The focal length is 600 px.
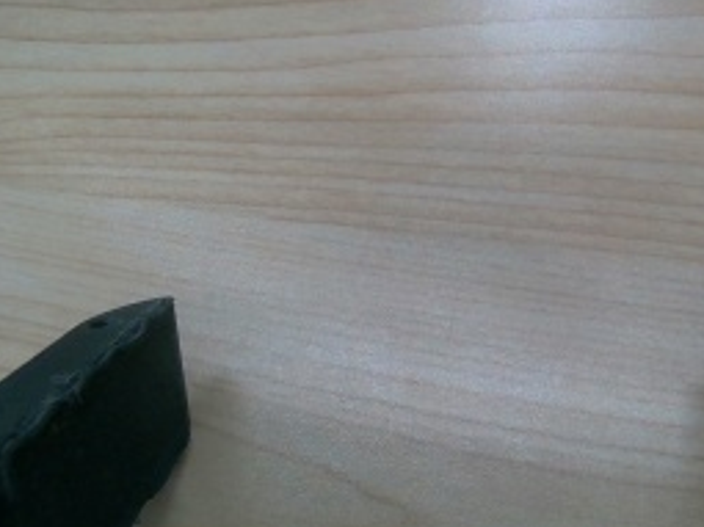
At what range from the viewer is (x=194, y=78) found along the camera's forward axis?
14.0 cm

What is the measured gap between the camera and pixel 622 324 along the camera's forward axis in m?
0.101

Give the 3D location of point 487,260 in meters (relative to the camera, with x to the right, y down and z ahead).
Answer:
(0.025, -0.001, 0.110)

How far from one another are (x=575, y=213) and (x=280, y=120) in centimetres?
6.5

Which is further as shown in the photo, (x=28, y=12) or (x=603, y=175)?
(x=28, y=12)

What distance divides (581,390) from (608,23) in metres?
0.090

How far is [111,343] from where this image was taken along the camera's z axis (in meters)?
0.074

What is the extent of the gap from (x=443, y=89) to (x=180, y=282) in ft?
0.223

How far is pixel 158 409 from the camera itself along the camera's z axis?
0.080m

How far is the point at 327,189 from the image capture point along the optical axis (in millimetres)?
121

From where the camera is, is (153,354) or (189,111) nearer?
(153,354)

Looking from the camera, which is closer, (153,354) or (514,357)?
(153,354)

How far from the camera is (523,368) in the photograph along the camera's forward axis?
99 mm

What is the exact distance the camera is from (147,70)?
0.142 metres

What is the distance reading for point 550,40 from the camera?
13.5 centimetres

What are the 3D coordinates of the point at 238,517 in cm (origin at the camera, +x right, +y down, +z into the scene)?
(-1.7, 3.9, 9.3)

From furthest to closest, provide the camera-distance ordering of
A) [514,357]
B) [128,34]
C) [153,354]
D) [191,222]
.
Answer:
[128,34] > [191,222] > [514,357] > [153,354]

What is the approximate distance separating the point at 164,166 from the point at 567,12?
0.098 meters

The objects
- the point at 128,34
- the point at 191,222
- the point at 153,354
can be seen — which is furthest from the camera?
the point at 128,34

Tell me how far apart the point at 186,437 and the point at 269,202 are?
0.047 metres

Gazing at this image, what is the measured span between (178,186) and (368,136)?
0.130 feet

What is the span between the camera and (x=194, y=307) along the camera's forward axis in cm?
11.2

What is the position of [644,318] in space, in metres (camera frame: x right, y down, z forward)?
(0.052, 0.010, 0.100)
